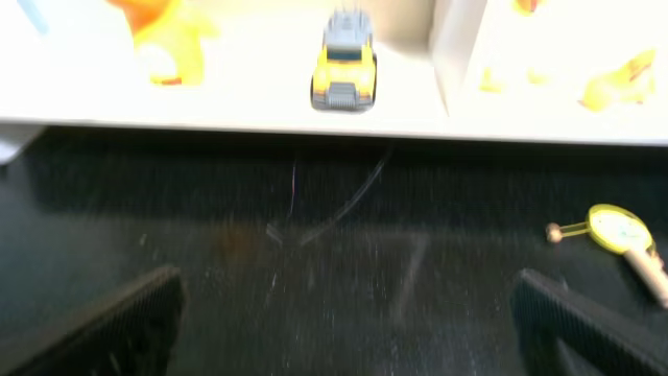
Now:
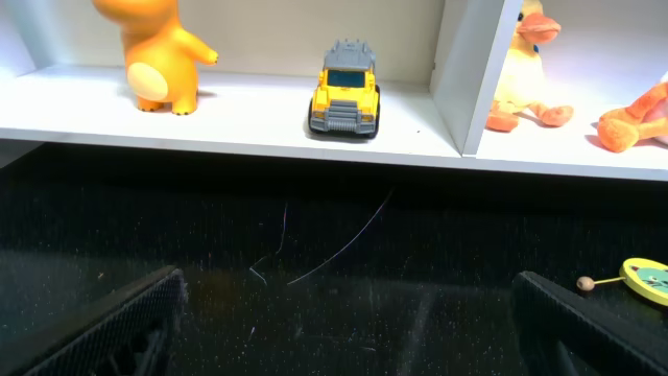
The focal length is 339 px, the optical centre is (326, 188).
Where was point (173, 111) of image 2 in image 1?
[183, 83]
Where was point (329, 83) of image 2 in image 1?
[328, 58]
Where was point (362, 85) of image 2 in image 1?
[359, 59]
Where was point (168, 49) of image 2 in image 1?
[174, 30]
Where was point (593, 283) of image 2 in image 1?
[561, 235]
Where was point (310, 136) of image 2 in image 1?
[314, 108]
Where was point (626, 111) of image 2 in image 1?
[613, 74]
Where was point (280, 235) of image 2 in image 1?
[290, 197]
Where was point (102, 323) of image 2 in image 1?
on the gripper
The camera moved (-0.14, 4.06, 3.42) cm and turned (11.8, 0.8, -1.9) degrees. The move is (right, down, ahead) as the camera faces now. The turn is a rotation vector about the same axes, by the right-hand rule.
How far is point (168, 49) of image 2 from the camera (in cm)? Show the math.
Match in image 1: (174, 30)
Lens distortion: small
With the camera's turn undone = (174, 30) rotated by (-11.8, -0.8, 1.9) degrees = (183, 103)
Shift in y = 103 - 49 = 54 px
Pixels from centre = 103 - 188 = -85 px
Depth = (focal length · move down - pixels from centre · move ahead) / shift = (339 · 4.06 - (-85) · 3.42) / 54 = (1376.34 - (-290.7)) / 54 = 1667.04 / 54 = 30.9 cm
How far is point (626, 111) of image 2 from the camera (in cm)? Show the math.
Match in image 1: (613, 74)
Lens distortion: small
With the camera's turn undone = (613, 74) rotated by (-11.8, -0.8, 1.9) degrees = (595, 157)
Shift in y = 157 - 111 = 46 px
Pixels from centre = 157 - 188 = -31 px
Depth = (focal length · move down - pixels from centre · move ahead) / shift = (339 · 4.06 - (-31) · 3.42) / 46 = (1376.34 - (-106.02)) / 46 = 1482.36 / 46 = 32.2 cm
